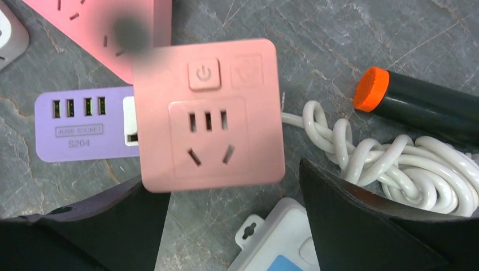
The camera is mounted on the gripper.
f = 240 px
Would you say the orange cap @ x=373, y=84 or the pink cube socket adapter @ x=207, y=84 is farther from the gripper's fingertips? the orange cap
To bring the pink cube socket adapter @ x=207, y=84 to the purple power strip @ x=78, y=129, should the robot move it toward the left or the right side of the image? left
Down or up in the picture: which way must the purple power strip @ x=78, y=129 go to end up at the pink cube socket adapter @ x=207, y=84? up
